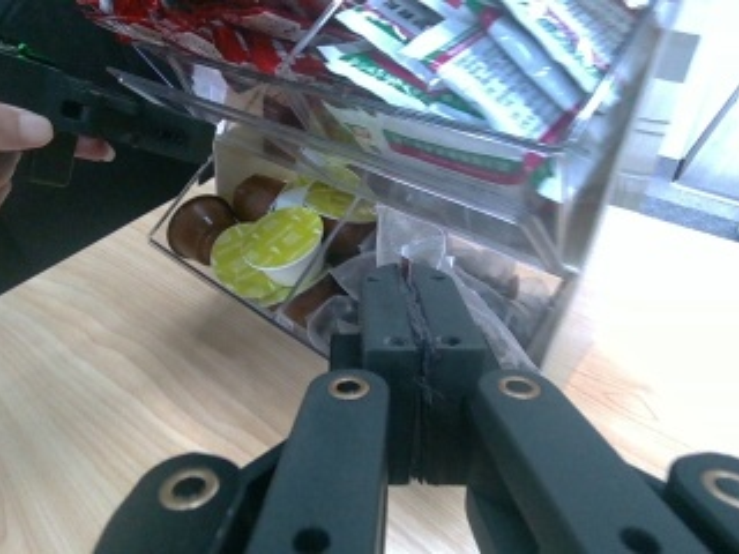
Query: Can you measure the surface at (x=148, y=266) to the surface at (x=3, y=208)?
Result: ~78.8 centimeters
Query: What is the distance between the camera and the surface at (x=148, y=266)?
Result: ~44.6 centimeters
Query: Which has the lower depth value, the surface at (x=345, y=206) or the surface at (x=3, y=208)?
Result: the surface at (x=345, y=206)
